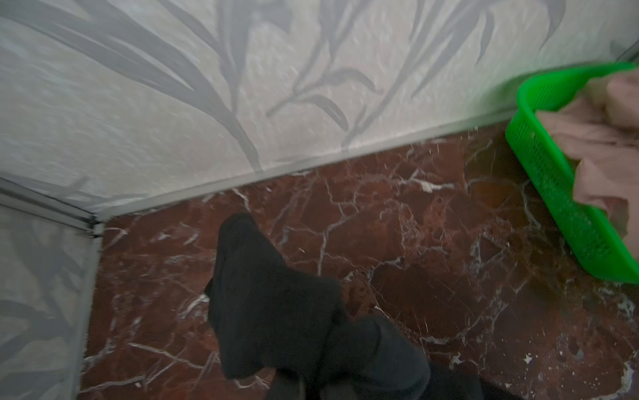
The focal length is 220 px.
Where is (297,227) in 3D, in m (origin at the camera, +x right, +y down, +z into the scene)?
(-0.042, 0.051, 0.441)

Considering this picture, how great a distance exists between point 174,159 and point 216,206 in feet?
0.368

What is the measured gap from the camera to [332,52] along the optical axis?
325 millimetres

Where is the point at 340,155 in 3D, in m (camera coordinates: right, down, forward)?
(0.050, -0.092, 0.502)

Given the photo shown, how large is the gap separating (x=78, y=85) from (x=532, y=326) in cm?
72.2

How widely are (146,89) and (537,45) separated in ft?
2.116

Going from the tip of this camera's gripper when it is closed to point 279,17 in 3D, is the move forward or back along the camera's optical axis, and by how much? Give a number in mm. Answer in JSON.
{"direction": "forward", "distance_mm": 177}

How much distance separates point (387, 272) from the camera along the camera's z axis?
0.399 meters

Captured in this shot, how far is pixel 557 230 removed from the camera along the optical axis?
409 mm

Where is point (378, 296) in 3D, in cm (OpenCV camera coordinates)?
(10.3, 15.6, 38.5)

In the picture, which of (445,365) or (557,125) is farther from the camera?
(557,125)

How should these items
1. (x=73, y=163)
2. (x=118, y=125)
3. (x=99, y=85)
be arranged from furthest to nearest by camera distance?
1. (x=73, y=163)
2. (x=118, y=125)
3. (x=99, y=85)

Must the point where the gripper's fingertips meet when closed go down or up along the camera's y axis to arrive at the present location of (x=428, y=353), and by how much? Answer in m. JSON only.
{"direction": "down", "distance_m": 0.174}

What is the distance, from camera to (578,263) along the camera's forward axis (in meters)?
0.385

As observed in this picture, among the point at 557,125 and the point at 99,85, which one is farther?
the point at 557,125

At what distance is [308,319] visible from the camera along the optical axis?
0.083 metres

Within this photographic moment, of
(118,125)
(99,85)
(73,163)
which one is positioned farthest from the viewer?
(73,163)

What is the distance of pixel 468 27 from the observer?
0.341m

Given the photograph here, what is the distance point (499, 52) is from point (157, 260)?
0.725 meters

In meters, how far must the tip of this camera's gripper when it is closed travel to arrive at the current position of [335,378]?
0.033

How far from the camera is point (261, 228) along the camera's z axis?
44.5 cm

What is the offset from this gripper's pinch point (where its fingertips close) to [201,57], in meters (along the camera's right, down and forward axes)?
(-0.149, -0.221, 0.193)

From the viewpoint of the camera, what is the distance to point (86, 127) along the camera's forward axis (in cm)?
32.8

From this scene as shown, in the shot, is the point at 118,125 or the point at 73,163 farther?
the point at 73,163

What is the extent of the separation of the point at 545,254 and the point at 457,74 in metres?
0.340

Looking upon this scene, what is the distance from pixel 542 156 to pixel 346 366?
51.6cm

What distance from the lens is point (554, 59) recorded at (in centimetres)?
44.0
